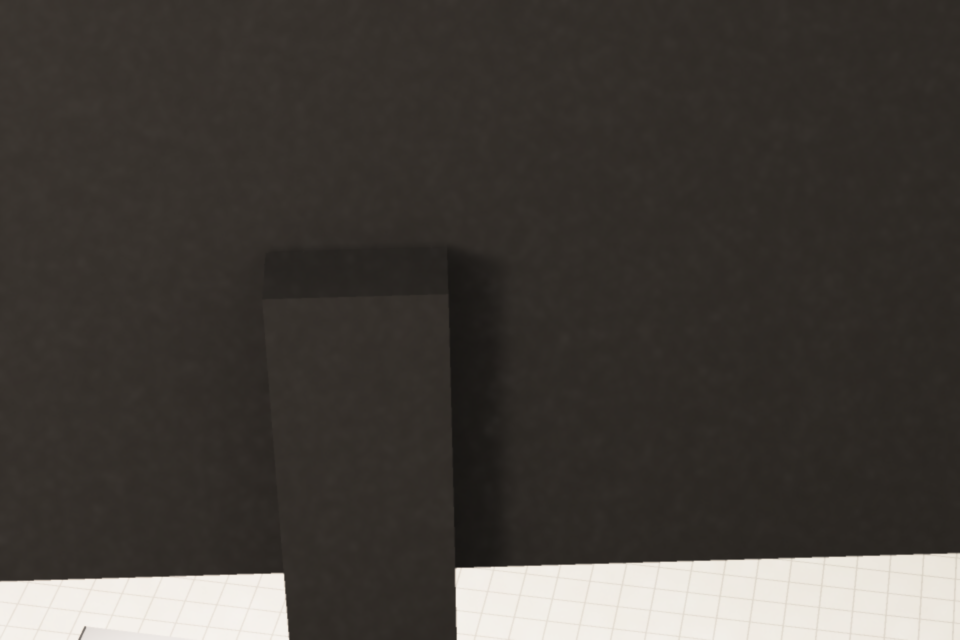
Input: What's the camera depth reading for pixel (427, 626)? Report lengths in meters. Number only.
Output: 0.803
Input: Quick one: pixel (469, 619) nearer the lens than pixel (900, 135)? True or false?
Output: False
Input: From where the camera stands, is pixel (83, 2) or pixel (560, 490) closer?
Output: pixel (83, 2)
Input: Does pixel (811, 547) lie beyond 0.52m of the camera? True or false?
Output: True
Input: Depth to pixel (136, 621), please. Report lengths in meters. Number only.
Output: 2.193
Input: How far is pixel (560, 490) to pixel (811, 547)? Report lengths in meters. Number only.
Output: 0.089
